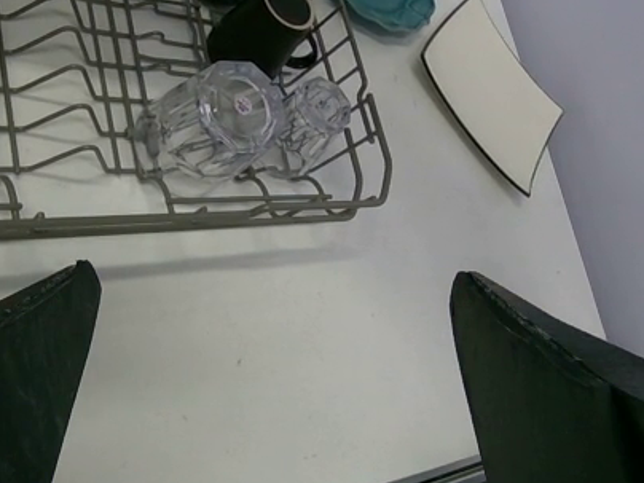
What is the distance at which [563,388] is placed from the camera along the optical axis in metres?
0.09

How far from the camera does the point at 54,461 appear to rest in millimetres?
127

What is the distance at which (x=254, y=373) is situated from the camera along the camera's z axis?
0.47 metres

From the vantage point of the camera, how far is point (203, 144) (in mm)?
410

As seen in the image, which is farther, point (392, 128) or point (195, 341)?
point (392, 128)

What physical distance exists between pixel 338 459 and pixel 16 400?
418mm

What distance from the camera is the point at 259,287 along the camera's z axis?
0.50 m

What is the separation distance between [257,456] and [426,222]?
1.004 feet

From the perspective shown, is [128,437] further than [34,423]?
Yes

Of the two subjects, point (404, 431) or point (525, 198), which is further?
point (525, 198)

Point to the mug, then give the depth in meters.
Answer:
[268, 21], 0.474 meters

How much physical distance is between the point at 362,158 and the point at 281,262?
0.532 feet

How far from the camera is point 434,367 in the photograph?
0.59 m

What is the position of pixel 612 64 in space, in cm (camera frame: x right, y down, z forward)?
(39.8, -24.3, 85.3)

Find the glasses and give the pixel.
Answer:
(212, 121)

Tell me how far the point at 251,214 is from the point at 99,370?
146 mm

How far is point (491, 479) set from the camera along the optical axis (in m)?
0.12

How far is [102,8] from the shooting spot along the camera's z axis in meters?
0.48

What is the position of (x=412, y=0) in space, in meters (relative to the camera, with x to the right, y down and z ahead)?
(0.109, -0.292, 0.746)
